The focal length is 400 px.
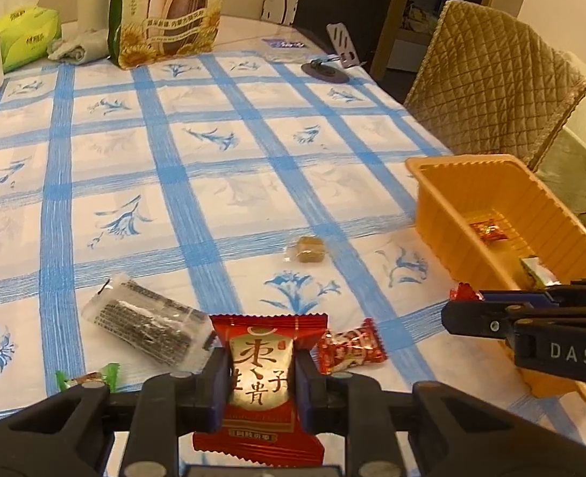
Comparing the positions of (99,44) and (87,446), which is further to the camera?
(99,44)

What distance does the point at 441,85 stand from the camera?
96.4 centimetres

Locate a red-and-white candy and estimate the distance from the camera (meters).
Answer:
(352,350), 0.271 meters

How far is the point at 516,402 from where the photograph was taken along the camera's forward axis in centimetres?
27.7

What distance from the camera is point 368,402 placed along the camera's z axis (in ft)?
0.28

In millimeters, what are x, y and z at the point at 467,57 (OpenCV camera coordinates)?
(451, -461, 882)

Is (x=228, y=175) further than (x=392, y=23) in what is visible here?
No

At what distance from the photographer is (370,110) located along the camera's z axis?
0.59 meters

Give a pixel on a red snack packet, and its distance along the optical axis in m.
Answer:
(261,387), 0.132 m

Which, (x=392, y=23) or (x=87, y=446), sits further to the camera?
(x=392, y=23)

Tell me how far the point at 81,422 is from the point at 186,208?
0.983ft

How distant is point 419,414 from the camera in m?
0.09

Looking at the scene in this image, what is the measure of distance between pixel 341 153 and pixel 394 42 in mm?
2808

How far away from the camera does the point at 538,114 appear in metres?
0.76

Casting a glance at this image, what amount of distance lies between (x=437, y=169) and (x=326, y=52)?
0.51 metres

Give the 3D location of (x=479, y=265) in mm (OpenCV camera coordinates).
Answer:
(159, 21, 313)

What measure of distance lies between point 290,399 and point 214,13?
0.66m

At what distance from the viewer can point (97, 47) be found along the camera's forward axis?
53.9 cm

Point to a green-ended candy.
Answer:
(88,379)

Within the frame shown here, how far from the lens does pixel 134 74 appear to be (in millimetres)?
543
